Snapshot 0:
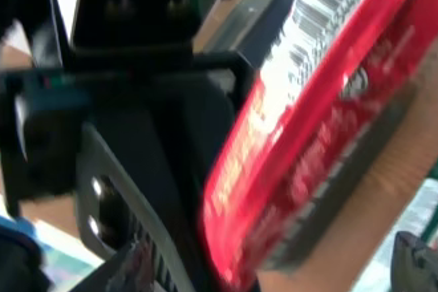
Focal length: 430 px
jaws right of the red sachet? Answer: No.
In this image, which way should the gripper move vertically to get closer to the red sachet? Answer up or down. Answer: Up.
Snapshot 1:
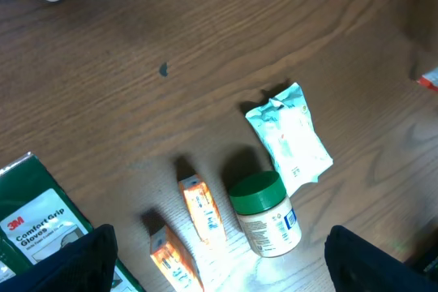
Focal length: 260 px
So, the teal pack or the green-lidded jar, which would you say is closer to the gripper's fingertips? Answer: The green-lidded jar.
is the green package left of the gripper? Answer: Yes.
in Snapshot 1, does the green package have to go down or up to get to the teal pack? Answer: Up.
